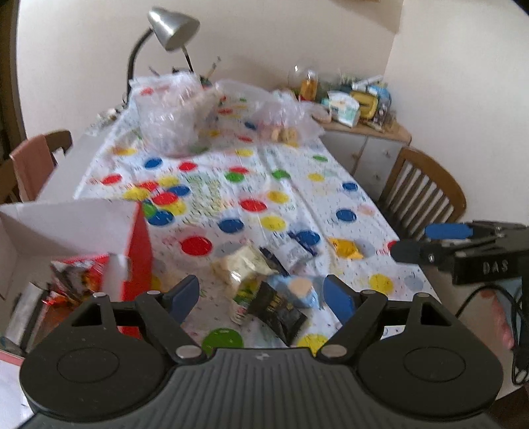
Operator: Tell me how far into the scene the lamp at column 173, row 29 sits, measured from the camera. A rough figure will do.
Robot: 52 cm
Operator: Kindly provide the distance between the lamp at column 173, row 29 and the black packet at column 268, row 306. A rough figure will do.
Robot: 74 cm
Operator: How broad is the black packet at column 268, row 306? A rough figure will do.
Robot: 4 cm
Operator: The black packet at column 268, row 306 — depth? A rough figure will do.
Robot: 29 cm
